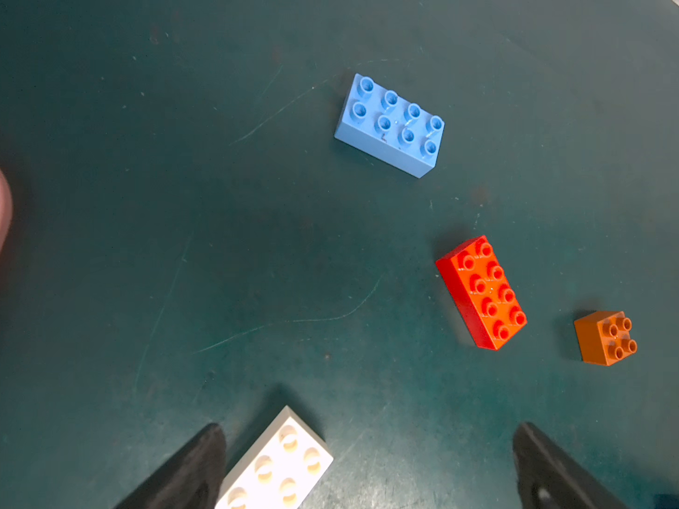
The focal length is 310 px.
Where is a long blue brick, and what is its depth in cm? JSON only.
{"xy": [387, 126], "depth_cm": 18.3}
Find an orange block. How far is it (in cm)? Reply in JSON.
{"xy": [607, 343], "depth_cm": 22.8}
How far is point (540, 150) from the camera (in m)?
0.251
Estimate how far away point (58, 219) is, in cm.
14.1
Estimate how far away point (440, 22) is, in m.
0.229
